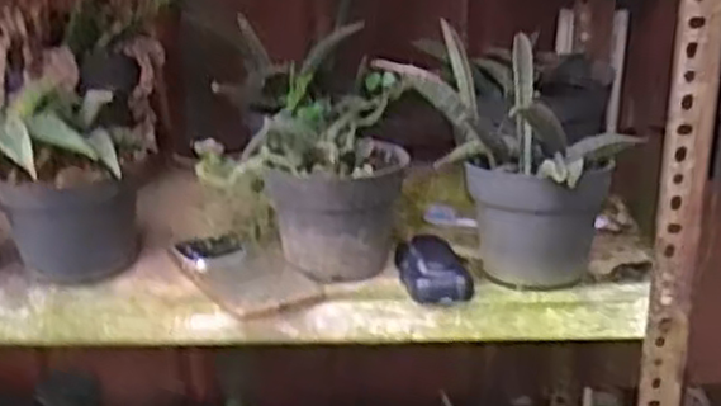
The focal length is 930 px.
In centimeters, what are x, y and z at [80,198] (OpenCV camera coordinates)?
(-23.0, -0.3, 76.0)

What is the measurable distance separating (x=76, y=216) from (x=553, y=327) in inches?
15.71

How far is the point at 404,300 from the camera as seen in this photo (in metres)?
0.746

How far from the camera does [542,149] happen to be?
741mm

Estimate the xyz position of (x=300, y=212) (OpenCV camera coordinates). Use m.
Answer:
(-0.049, 0.008, 0.764)

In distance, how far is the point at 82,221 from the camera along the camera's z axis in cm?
77.1

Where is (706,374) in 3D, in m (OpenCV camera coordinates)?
(0.466, 0.232, 1.250)

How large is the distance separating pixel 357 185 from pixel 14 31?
381mm

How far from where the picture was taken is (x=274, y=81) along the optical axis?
924 mm

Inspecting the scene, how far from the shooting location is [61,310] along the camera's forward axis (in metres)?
0.751

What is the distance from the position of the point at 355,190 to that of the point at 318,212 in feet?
0.115

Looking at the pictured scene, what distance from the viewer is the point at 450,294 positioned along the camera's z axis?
2.434 ft

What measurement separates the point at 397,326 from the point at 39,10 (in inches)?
20.93

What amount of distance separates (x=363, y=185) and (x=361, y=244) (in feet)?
0.164

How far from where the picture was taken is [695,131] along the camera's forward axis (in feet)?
2.255

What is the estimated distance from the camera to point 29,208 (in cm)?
76.4

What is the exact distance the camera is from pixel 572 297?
74.1 centimetres

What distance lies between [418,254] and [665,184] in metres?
0.203
